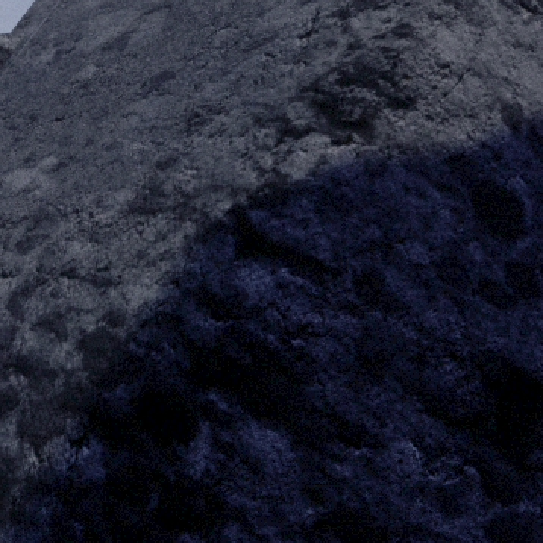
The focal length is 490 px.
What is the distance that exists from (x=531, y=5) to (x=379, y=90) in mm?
793

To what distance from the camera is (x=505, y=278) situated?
1660mm

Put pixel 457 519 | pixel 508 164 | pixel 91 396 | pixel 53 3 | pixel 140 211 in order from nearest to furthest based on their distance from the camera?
pixel 457 519 → pixel 91 396 → pixel 508 164 → pixel 140 211 → pixel 53 3

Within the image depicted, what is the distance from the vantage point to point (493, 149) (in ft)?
5.77

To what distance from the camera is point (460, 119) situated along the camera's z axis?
1.76 meters

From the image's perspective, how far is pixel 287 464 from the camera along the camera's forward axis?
4.59 feet

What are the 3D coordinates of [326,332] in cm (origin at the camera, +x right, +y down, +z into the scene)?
(17, 19, 150)

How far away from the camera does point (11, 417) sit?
1761 millimetres

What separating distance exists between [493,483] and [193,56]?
2.19 meters

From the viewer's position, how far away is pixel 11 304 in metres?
2.09

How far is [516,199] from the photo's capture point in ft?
5.69

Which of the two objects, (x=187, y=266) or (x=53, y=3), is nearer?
(x=187, y=266)

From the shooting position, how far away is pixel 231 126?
1.98 meters

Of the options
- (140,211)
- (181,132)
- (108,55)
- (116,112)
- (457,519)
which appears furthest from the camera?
(108,55)

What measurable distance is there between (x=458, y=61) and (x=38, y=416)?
1988mm

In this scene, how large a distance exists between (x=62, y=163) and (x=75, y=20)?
4.61 feet

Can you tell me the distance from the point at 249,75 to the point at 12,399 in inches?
63.2

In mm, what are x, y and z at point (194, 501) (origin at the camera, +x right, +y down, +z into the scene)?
(-212, 637, 1331)

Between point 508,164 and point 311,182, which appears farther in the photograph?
point 508,164

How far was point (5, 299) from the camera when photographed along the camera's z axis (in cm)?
213

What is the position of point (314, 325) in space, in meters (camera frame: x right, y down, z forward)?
(0.13, 0.17, 1.50)

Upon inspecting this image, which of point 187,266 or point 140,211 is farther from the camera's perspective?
point 140,211

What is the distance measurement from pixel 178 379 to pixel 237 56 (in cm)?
148
